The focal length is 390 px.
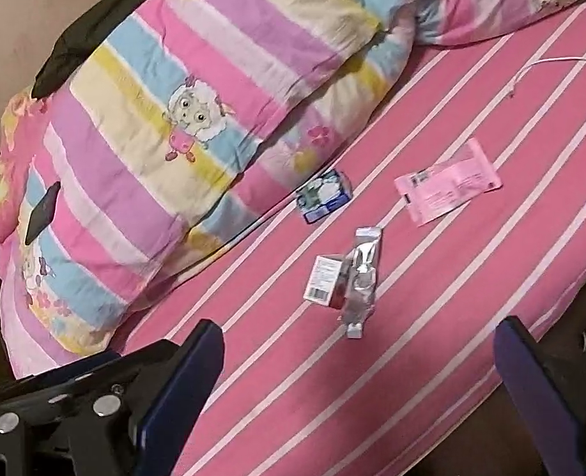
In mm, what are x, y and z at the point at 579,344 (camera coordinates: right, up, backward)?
(647, -258, -715)

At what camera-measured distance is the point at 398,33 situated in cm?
51.2

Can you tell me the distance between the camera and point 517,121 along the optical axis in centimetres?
46.3

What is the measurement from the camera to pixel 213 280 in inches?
24.45

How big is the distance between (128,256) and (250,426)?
305mm

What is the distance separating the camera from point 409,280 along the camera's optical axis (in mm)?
477

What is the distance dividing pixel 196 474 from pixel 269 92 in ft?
1.885

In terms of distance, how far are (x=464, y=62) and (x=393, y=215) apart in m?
0.278

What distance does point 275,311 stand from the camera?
55.5 cm

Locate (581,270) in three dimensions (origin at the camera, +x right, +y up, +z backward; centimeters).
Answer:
(35.4, -4.5, -39.4)

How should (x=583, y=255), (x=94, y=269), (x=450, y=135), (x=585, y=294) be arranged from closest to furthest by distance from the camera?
(x=583, y=255)
(x=450, y=135)
(x=94, y=269)
(x=585, y=294)

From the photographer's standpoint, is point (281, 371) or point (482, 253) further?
point (281, 371)

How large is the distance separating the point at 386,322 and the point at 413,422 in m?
0.133

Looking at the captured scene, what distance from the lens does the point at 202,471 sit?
529mm

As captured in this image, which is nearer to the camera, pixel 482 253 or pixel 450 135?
pixel 482 253

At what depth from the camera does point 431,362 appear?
0.435 meters

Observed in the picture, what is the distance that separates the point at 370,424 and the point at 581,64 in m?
0.596

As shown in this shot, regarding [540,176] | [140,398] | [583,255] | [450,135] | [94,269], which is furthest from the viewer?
[94,269]

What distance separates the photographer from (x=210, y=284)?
623 mm

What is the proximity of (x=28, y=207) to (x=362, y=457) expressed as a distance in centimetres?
75.9

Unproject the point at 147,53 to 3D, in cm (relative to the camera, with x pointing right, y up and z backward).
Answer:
(-24.5, 28.9, -56.0)

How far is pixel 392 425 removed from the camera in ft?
1.454

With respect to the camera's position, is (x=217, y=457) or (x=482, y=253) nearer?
(x=482, y=253)
